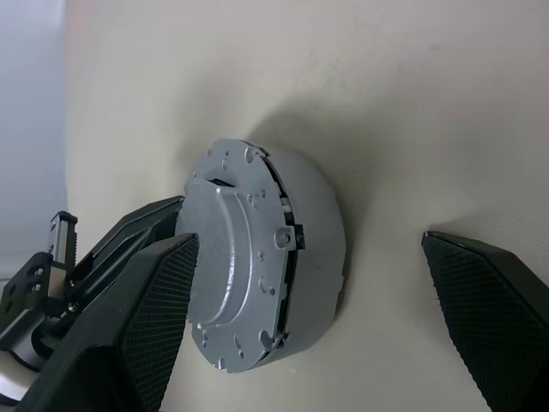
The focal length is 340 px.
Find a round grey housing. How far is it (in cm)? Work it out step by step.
Position in the image: (260, 206)
Edge pixels: (247, 142), (278, 358)
Size in the image = sqrt((278 - 247)^2 + (358 - 142)^2) = 218 px
Physical size: about 7.2 cm
Distance = focal length * physical size / size in the image = 340 * 7.2 / 218 = 11.2 cm
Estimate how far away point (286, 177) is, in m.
0.108
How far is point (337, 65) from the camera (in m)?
0.126
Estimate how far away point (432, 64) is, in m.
0.100
